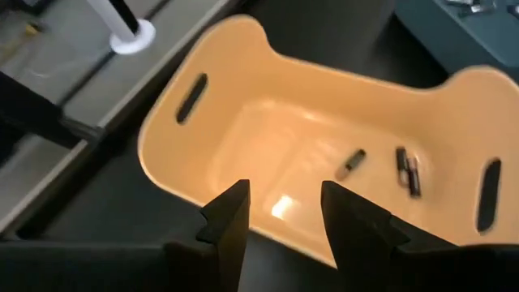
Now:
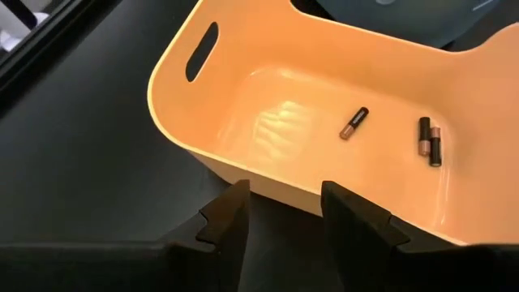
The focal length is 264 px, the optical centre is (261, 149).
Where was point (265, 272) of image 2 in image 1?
out of view
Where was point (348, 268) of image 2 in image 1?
on the gripper
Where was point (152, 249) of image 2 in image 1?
on the gripper
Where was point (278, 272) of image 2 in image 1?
out of view
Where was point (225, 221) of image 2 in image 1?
on the gripper
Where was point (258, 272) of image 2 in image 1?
out of view
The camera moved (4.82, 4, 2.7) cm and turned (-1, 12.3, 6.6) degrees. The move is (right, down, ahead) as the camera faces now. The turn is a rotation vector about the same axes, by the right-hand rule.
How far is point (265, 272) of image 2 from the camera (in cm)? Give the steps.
Same point in image 1: out of view, so can't triangulate
Estimated depth: about 24.5 cm
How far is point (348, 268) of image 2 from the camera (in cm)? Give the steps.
Same point in image 1: it moves with the camera, so can't triangulate
Estimated depth: about 7.9 cm
